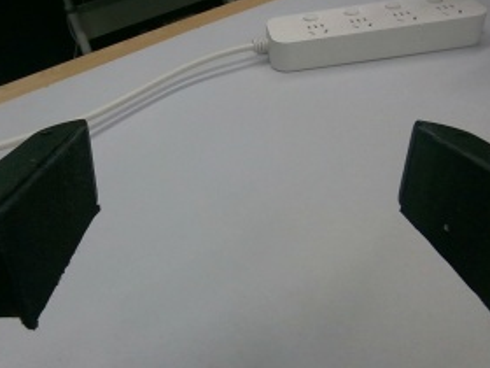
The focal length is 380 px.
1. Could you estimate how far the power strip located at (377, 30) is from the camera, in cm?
34.9
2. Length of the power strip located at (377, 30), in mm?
198
